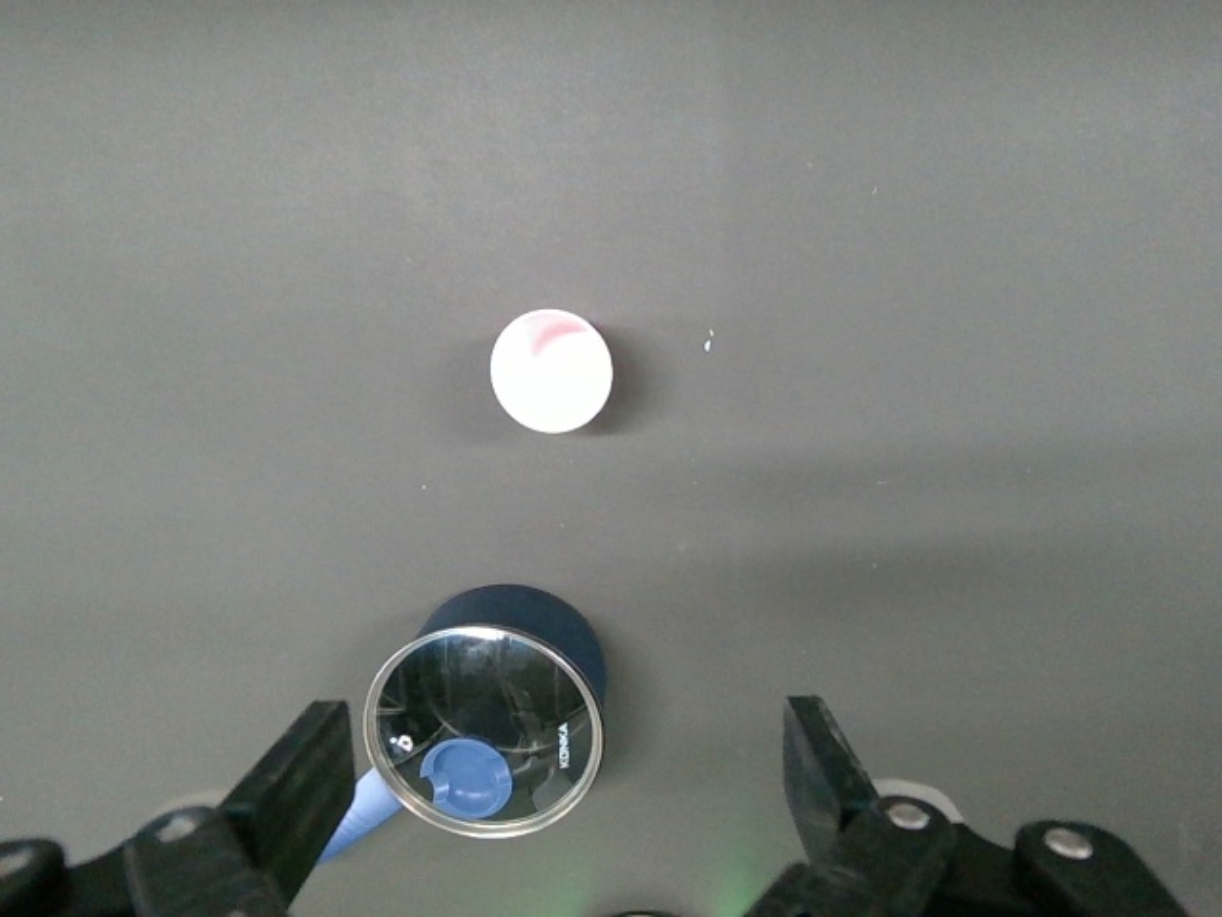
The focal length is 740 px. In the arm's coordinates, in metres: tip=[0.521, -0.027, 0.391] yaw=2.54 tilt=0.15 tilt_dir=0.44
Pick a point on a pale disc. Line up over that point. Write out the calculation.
Pale disc: at (550, 371)
Spot straight below the gripper: (642, 437)
Gap right in the picture ≈ -0.056 m
Gap up in the picture ≈ 0.055 m
Picture right, in the arm's axes = (cos(yaw), sin(yaw)) = (cos(2.54), sin(2.54)) = (-0.824, 0.566)
Picture up, in the arm's axes = (-sin(yaw), cos(yaw)) = (-0.566, -0.824)
Move = gap right × picture right + gap up × picture up = -0.056 × (-0.824, 0.566) + 0.055 × (-0.566, -0.824) = (0.015, -0.077) m
New position = tip + move = (0.521, -0.027) + (0.015, -0.077) = (0.536, -0.104) m
Distance to move = √(0.015² + (-0.077)²) = 0.078 m
Lined up before moving (within 0.02 m)? 0.078 ≥ 0.02, so no
